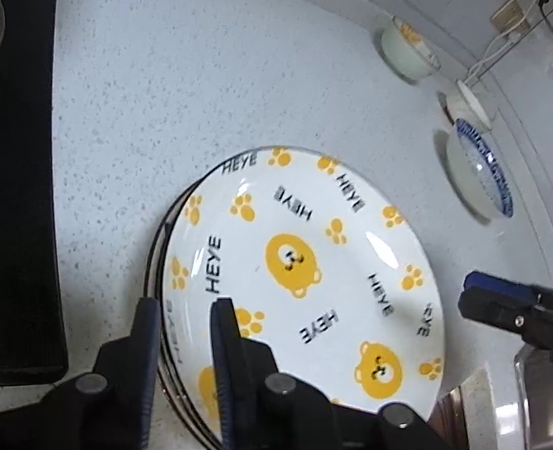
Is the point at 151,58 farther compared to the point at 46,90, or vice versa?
the point at 151,58

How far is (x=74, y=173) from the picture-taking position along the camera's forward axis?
0.211 m

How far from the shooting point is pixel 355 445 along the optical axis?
72mm

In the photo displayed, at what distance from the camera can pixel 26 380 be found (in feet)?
0.480

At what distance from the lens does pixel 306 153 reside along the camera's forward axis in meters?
0.254

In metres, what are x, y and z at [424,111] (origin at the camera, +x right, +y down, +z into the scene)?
(0.265, -0.187, 0.624)

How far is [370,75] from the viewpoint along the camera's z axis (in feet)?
1.790

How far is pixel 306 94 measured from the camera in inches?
15.92

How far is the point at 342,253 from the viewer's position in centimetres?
27.2

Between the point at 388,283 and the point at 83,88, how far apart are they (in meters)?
0.259

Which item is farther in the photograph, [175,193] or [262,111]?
[262,111]

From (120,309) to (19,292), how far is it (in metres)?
0.056

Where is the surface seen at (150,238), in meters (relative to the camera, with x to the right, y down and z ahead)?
(-0.075, 0.008, 0.224)

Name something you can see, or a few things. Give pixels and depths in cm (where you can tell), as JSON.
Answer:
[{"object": "blue-patterned plate", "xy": [476, 175]}, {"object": "metal sink", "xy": [533, 413]}, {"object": "small white bowl", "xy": [468, 105], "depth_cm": 64.9}]

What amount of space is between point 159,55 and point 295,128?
14.2 centimetres

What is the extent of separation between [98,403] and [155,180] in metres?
0.192

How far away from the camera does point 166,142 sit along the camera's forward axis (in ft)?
0.864

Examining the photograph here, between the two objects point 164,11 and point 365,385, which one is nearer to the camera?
point 365,385
